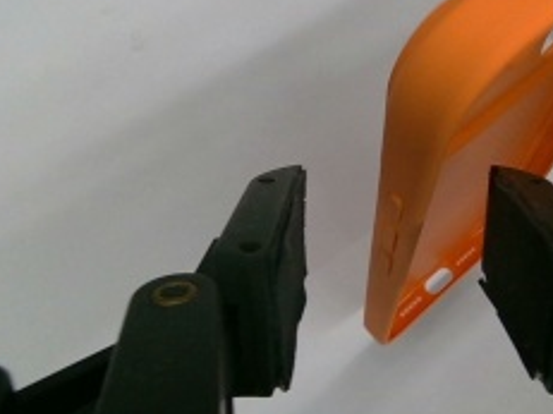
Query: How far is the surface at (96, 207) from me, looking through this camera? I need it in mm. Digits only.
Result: 233
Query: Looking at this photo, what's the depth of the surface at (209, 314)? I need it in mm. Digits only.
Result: 73
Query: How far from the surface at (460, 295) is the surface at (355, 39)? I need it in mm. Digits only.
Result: 134
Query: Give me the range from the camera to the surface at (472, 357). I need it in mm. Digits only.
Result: 228
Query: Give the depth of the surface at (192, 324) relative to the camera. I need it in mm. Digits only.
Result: 71
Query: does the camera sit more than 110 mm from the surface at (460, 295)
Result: yep
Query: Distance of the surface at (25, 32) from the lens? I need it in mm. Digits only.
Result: 245
